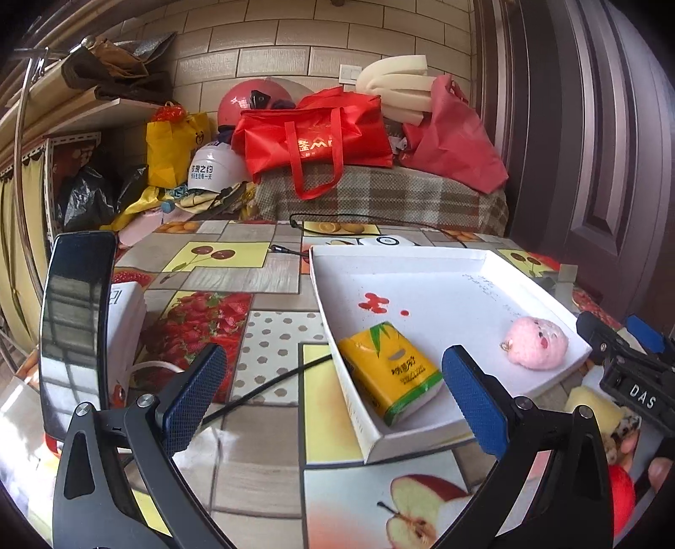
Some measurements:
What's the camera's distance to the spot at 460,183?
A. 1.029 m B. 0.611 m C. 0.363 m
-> B
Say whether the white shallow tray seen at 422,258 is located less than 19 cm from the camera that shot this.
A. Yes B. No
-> B
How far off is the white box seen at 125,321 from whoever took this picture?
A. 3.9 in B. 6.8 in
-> B
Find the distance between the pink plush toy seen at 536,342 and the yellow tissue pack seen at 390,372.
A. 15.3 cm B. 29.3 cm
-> A
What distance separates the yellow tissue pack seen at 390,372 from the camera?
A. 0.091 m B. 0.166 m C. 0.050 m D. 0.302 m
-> B
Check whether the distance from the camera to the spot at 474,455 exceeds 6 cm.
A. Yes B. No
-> A
